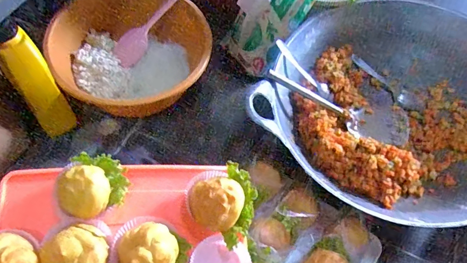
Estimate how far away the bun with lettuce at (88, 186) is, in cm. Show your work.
Endpoints: (55, 186), (129, 186)
True span ≈ 8.5 cm
Span in pixels = 129 - 55 = 74 px
Focal length ≈ 370 px
Distance = focal length · true span / span in pixels = 370 · 8.5 / 74 = 42.5 cm
